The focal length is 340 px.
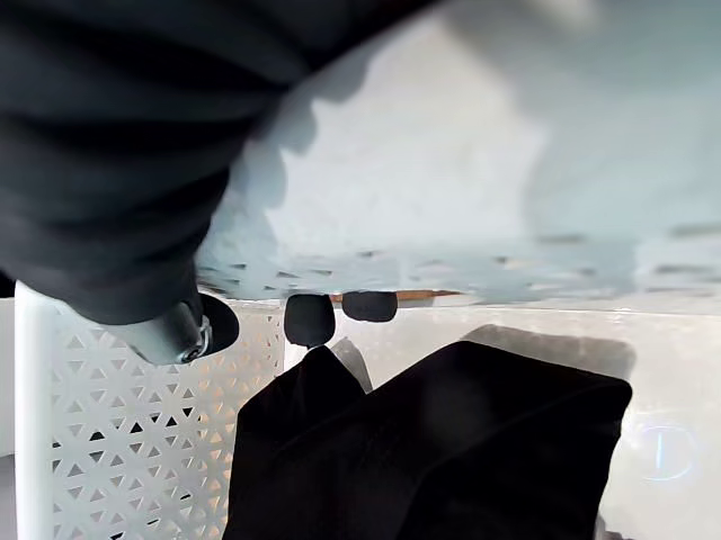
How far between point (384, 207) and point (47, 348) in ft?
0.566

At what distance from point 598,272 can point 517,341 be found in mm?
133

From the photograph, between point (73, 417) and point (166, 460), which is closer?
point (73, 417)

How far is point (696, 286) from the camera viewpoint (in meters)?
0.067

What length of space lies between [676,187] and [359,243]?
0.047 meters

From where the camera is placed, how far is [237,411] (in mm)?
240

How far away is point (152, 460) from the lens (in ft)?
0.631

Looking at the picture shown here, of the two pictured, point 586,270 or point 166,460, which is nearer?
point 586,270

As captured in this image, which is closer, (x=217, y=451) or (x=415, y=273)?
(x=415, y=273)

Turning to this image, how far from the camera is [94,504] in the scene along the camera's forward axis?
6.41 inches

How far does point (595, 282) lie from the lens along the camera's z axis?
0.239ft

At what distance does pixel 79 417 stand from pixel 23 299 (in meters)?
0.060

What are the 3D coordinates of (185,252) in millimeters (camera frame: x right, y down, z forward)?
(-30, -6, 62)

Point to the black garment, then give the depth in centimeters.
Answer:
[452, 449], 14.6 centimeters

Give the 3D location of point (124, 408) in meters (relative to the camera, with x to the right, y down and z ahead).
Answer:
(-0.119, 0.065, 0.180)

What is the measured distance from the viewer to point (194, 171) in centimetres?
4.8

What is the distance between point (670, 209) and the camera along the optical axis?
0.046 m

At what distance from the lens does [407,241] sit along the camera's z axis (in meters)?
0.063
